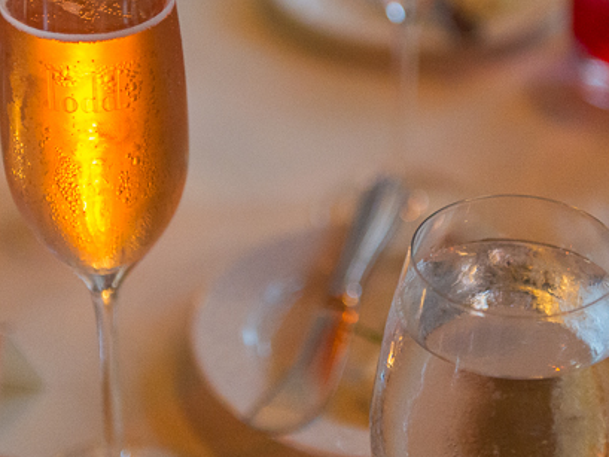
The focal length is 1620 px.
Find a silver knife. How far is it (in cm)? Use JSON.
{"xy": [332, 319], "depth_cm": 67.6}
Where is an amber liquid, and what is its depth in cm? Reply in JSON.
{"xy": [93, 107], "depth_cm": 55.2}
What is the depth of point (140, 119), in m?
0.558
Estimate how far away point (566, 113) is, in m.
0.817
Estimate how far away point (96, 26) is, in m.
0.550
